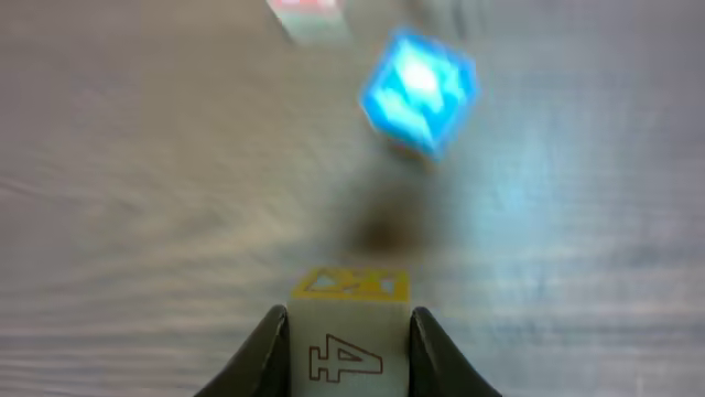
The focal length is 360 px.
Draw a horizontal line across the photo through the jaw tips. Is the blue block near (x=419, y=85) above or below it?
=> The blue block near (x=419, y=85) appears above the jaw tips in the photo.
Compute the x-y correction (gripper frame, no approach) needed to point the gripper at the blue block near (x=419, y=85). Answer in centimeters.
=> Move 2.3cm right and 5.5cm up.
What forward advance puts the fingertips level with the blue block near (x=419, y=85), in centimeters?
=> Still 5.2cm.
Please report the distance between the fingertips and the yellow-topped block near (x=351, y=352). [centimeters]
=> roughly 1.1cm
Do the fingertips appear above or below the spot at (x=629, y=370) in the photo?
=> The fingertips appear above the spot at (x=629, y=370) in the photo.
